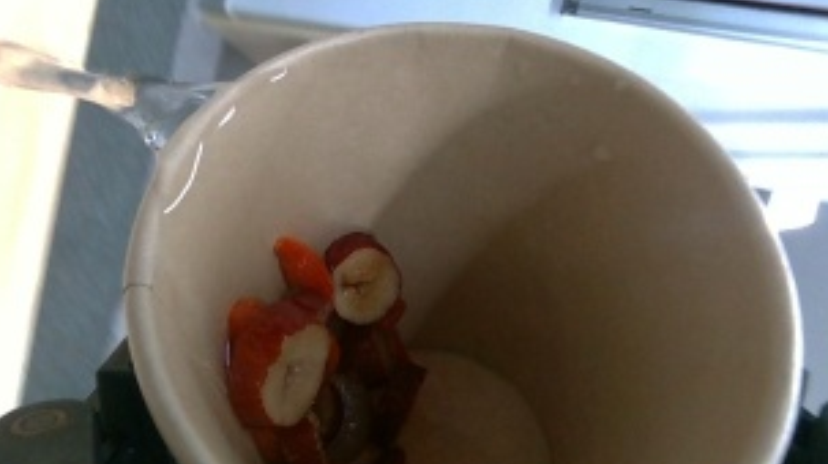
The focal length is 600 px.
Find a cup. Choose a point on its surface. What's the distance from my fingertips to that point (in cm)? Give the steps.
Where the fingertips would meet: at (417, 299), depth ≈ 11.2 cm
Cup: at (558, 206), depth ≈ 10.8 cm
Ahead = object depth - fingertip depth = 10.8 - 11.2 = -0.4 cm
Right of the fingertips ≈ 2.5 cm
Down from the fingertips ≈ -1.7 cm
Distance = √(ahead² + right² + down²) = √((-0.4)² + 2.5² + (-1.7)²) = 3.0 cm
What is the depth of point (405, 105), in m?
0.10
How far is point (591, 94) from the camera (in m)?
0.09
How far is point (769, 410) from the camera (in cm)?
6.5
